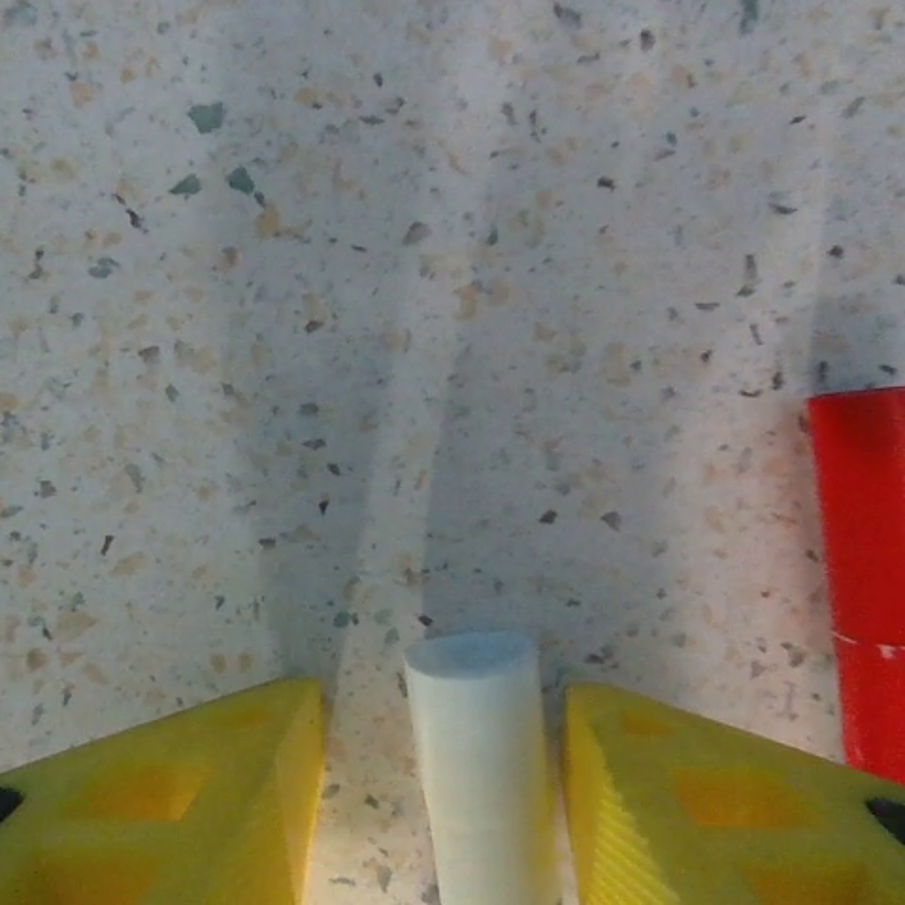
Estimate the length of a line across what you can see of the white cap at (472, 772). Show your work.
Actual span ≈ 1.5 cm
Endpoints: (420, 778), (548, 764)
Span in pixels = √((548 − 420)² + (778 − 764)²) = 129 px
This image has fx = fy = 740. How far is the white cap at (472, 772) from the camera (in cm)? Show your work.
Distance from the camera = focal length × actual span ÷ span in pixels = 740 × 1.5 ÷ 129 = 8.6 cm
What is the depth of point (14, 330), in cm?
9.0
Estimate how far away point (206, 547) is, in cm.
9.3
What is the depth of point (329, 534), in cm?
9.4
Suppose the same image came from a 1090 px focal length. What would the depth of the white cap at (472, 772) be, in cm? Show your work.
Distance from the camera = focal length × actual span ÷ span in pixels = 1090 × 1.5 ÷ 129 = 12.7 cm
